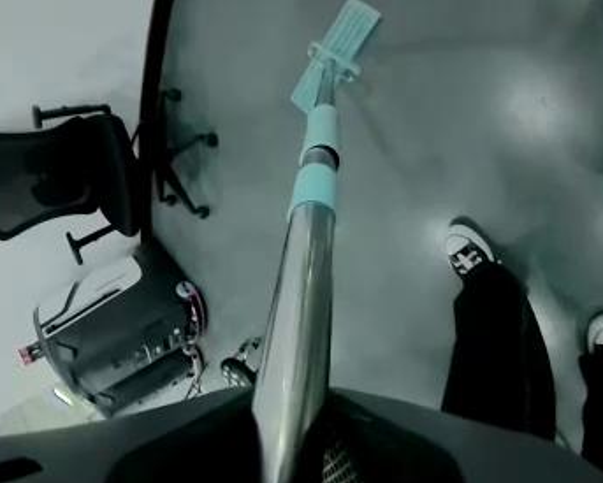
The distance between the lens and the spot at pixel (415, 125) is 0.625 m.
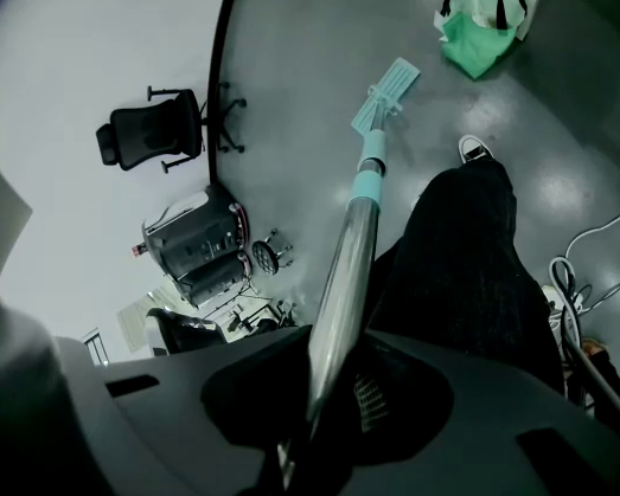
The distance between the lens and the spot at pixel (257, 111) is 1.077 m.
